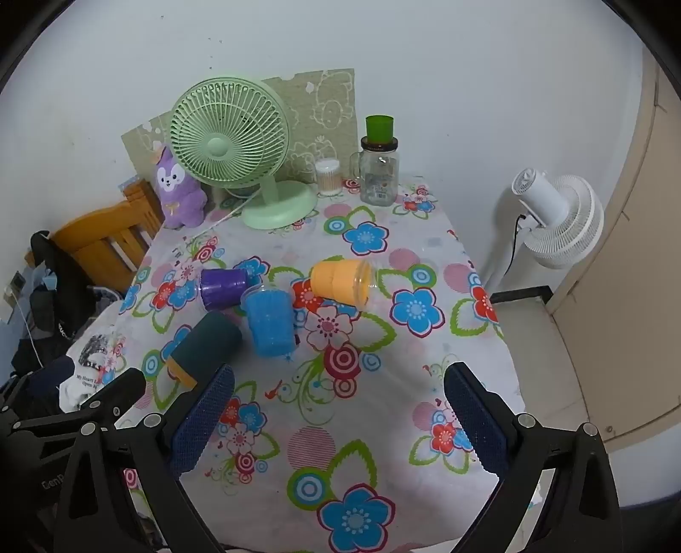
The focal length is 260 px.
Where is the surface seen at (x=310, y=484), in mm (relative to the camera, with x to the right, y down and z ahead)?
(-32, 221, 237)

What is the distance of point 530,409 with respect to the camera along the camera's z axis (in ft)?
2.806

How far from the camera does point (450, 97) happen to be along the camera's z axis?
1.468 ft

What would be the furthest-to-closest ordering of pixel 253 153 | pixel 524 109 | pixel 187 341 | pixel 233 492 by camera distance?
pixel 524 109
pixel 253 153
pixel 187 341
pixel 233 492

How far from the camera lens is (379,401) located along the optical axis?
29.5 centimetres

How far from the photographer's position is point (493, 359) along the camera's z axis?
0.307 meters

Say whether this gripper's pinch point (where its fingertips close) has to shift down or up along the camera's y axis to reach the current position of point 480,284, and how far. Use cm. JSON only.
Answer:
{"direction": "up", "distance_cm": 4.7}

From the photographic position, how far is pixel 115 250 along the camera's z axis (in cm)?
68.1

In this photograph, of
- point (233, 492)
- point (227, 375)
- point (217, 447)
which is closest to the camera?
point (227, 375)

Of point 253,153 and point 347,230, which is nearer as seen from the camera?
point 253,153

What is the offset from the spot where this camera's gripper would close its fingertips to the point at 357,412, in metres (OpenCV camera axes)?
(0.022, 0.109, 0.160)

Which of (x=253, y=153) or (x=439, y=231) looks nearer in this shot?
(x=253, y=153)

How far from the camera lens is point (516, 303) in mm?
1174

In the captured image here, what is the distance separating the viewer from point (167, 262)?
1.619 feet

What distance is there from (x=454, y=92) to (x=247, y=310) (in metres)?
0.634

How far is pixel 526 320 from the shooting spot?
1106mm

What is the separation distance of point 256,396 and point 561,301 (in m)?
1.434

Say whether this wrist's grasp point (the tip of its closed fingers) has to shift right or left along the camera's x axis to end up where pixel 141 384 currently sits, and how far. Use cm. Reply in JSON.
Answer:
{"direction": "left", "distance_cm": 12.3}

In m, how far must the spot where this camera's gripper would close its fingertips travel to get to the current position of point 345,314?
0.248

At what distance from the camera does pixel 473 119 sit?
0.488 m

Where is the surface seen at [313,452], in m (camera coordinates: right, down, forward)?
(-0.029, 0.188, 0.262)

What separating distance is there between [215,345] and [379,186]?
1.344ft

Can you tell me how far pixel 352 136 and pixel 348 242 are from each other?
0.923 feet

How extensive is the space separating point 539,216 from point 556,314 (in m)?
0.879

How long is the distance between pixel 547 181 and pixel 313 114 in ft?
1.946

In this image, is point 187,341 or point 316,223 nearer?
point 187,341

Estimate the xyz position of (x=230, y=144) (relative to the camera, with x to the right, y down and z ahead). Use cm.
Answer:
(-16.3, -22.1, 32.7)
